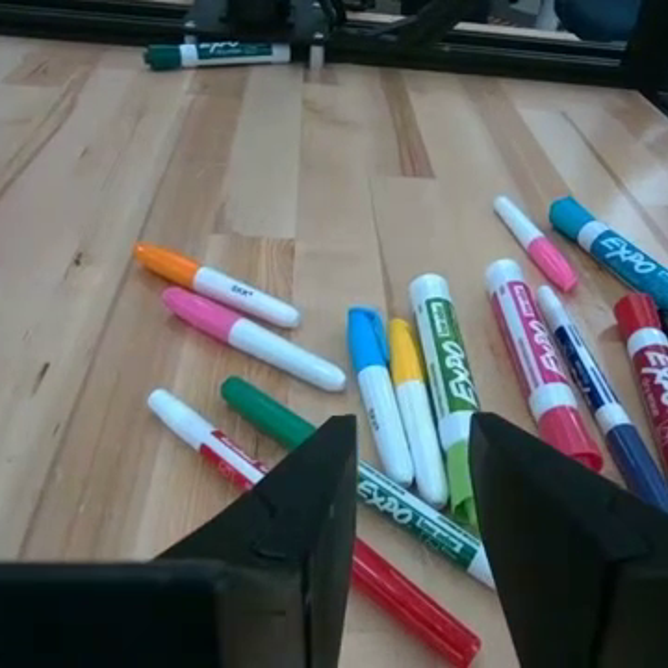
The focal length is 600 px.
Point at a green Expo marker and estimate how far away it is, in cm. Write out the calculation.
Location: (448, 372)
Endpoints: (433, 404), (476, 396)
Size in the image = √((476 - 433)² + (404 - 396)²) = 44 px
True size ≈ 1.6 cm
Depth = focal length · true size / size in the image = 600 · 1.6 / 44 = 21.8 cm
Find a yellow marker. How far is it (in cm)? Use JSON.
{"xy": [403, 351], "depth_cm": 24.0}
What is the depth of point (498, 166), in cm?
40.8
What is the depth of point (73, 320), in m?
0.252
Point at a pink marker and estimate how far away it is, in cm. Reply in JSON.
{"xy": [548, 258], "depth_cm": 30.9}
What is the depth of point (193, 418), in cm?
20.8
